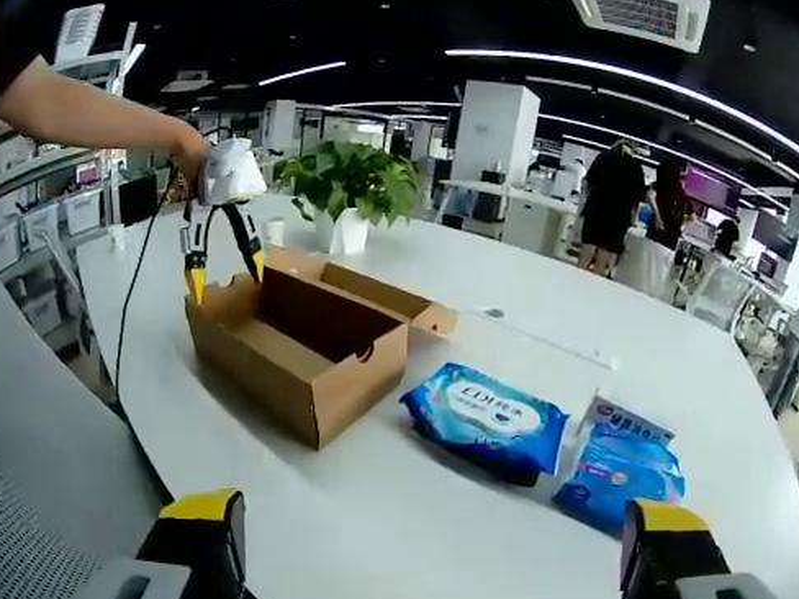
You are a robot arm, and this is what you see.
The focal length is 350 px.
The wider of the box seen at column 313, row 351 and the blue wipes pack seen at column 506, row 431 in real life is the box.
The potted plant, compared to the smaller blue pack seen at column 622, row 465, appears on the left side in the image.
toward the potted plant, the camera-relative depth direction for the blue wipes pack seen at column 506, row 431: farther
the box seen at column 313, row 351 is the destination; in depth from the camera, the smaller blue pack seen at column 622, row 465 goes farther
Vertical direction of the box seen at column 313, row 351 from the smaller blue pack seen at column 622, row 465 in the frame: up
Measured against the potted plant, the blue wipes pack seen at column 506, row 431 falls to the right in the image.
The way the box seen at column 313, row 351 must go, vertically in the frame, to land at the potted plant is up.
